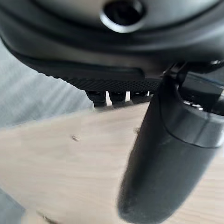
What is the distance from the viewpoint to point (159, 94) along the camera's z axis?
0.06 metres

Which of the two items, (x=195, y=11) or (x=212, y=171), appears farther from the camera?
(x=212, y=171)

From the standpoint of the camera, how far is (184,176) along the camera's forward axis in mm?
57

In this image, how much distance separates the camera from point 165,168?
0.06 m

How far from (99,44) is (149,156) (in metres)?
0.05

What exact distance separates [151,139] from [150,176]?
1.8 centimetres

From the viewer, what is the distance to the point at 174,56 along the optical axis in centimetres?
4.8

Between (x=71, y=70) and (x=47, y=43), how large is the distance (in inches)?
0.52

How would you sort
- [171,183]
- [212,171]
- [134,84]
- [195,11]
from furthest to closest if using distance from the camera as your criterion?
1. [212,171]
2. [134,84]
3. [171,183]
4. [195,11]

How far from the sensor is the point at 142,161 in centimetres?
6.3

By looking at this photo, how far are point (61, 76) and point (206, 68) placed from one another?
0.223 feet

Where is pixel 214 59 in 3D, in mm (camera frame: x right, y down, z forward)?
(36, -18, 46)

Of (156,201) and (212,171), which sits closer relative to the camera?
(156,201)

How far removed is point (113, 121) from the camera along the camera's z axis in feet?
0.48

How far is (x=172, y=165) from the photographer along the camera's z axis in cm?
5.6

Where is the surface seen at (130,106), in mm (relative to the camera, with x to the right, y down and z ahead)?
(18, -5, 131)

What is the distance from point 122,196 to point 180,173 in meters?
0.04

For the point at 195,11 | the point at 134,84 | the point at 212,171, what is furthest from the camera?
the point at 212,171

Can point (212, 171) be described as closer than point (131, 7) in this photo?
No

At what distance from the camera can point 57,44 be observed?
54mm

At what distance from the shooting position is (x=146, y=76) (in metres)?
0.06

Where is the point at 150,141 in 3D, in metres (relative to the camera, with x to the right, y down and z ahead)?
(0.017, 0.013, 0.058)

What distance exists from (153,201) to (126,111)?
0.08m
